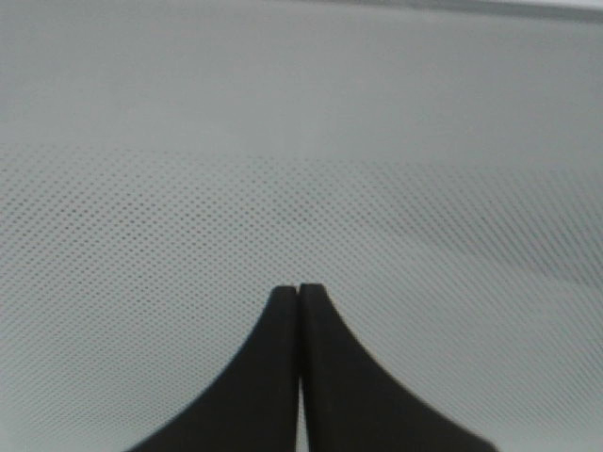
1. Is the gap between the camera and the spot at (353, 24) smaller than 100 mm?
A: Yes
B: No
B
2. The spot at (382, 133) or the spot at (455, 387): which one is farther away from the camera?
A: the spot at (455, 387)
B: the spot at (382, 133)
A
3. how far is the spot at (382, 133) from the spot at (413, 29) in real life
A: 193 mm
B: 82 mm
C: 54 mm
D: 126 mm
C
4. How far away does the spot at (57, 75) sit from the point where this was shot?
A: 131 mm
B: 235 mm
B
